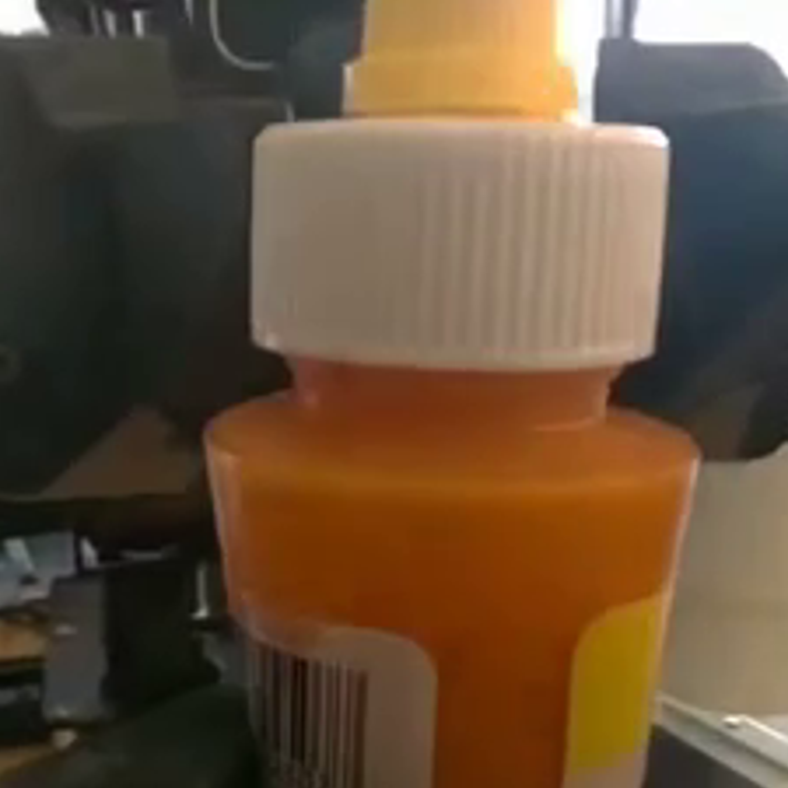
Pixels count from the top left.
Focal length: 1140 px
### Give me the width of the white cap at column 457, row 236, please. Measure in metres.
0.014 metres

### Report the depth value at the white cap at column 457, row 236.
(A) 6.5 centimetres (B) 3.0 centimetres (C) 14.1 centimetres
(A) 6.5 centimetres

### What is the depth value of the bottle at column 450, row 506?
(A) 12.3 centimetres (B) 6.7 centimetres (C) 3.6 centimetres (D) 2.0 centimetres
(B) 6.7 centimetres

